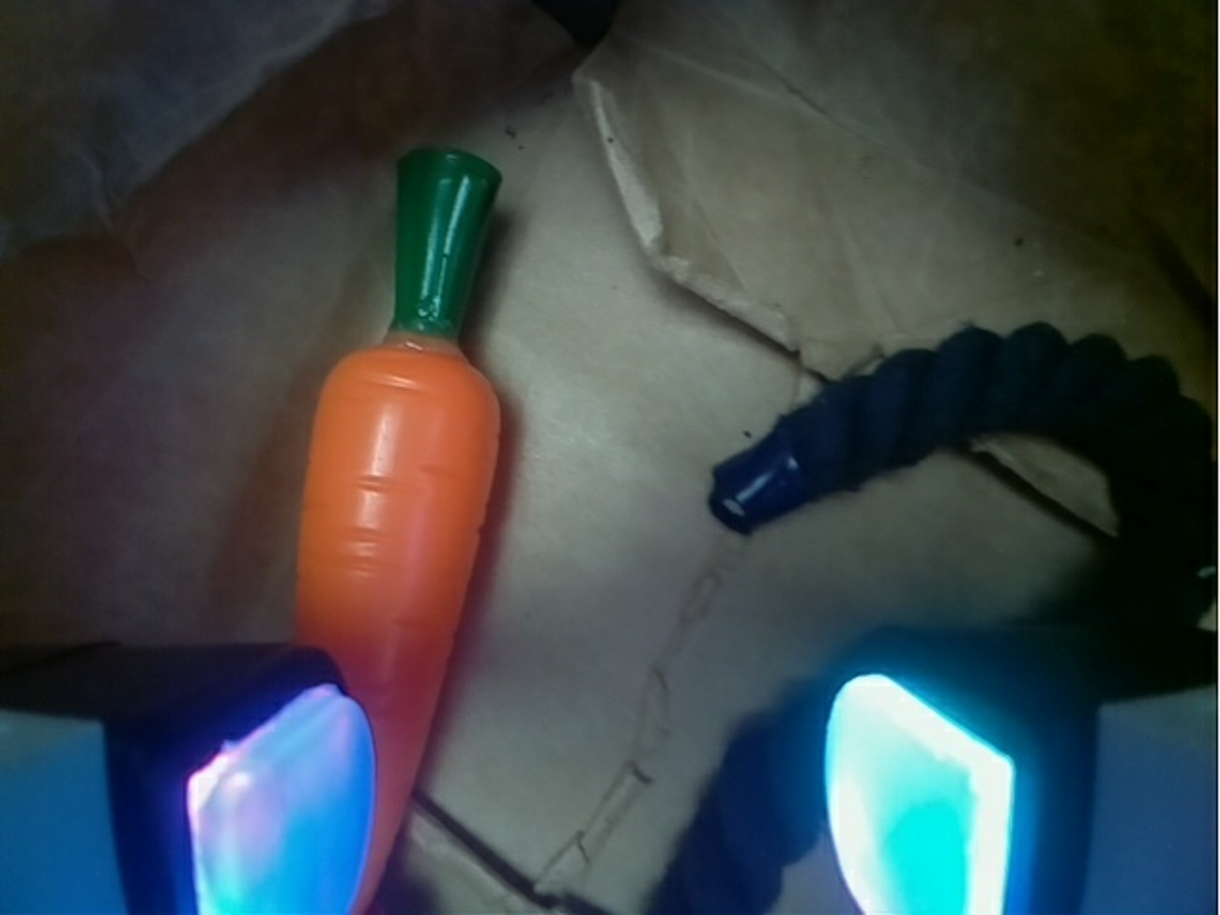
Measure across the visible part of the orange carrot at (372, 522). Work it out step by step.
Physical size ≈ 2.7 cm
Edge pixels: (303, 509), (477, 544)
Size in the image = √((477 − 303)² + (544 − 509)²) = 177 px
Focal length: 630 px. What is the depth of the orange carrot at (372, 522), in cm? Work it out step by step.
Distance from the camera = focal length × physical size / size in the image = 630 × 2.7 / 177 = 9.6 cm
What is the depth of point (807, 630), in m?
0.112
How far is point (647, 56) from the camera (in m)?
0.122
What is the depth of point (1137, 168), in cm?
11.3
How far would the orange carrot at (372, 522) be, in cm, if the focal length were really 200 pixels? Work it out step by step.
Distance from the camera = focal length × physical size / size in the image = 200 × 2.7 / 177 = 3.1 cm
